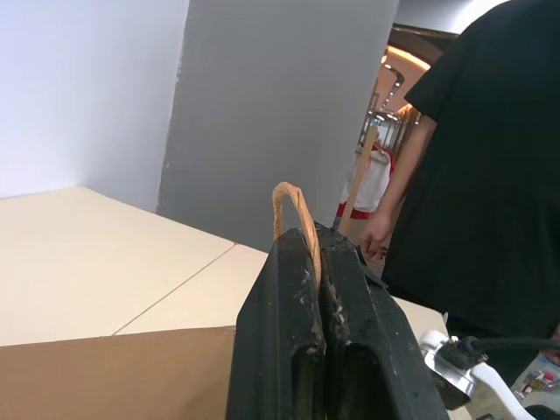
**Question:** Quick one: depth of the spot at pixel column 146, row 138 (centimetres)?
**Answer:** The spot at pixel column 146, row 138 sits about 88.9 centimetres away.

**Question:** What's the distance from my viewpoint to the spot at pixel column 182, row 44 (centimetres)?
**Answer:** About 88.9 centimetres from the camera.

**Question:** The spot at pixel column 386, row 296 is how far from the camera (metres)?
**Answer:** I'd say 0.069 metres.

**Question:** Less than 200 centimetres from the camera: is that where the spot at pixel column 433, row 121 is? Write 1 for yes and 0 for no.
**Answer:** 1

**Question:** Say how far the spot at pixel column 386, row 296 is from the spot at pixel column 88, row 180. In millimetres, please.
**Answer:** ~841 millimetres

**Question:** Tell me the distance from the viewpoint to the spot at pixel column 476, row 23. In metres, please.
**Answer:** Depth: 0.741 metres.

